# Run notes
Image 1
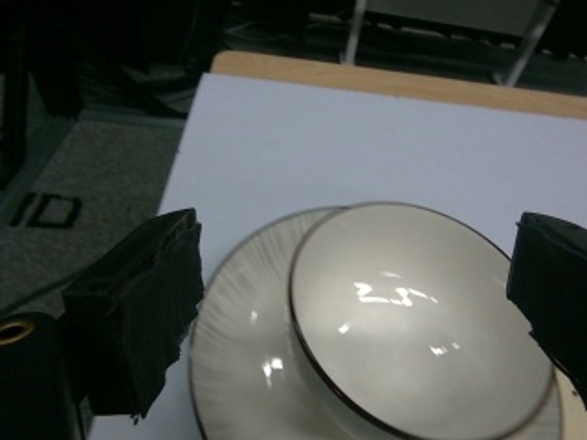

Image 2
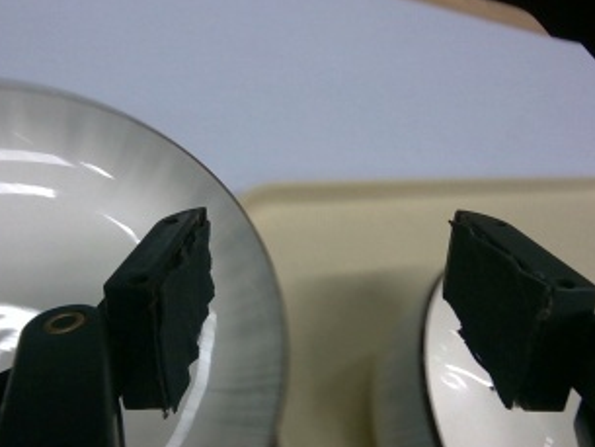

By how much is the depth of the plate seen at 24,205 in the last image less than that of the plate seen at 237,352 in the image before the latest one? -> 1.7 inches
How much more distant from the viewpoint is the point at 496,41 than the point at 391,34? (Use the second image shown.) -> around 3.8 inches
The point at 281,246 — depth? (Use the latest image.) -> around 7.9 inches
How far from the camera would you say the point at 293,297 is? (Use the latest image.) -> around 7.5 inches
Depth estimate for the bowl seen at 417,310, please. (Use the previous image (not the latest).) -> around 9.1 inches
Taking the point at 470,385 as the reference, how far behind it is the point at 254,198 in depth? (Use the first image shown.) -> around 3.7 inches
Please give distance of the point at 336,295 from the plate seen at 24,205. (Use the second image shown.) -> around 5.4 inches
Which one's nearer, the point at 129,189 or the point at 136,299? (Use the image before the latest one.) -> the point at 136,299
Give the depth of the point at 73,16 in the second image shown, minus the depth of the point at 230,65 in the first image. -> -9.0 inches
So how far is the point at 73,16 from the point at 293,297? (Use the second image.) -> around 7.7 inches
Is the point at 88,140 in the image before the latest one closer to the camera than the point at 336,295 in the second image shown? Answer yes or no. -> no
